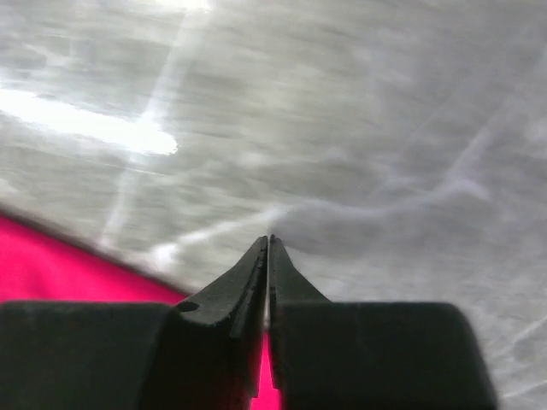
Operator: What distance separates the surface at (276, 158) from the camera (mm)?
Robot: 138 mm
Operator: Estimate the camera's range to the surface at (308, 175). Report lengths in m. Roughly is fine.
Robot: 0.14 m
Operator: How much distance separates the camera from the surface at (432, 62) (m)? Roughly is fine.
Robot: 0.12 m
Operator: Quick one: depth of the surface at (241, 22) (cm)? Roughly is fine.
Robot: 11 cm
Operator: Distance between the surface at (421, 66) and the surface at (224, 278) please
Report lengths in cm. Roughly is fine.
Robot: 10 cm
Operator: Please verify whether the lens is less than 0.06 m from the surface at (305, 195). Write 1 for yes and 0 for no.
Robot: 0
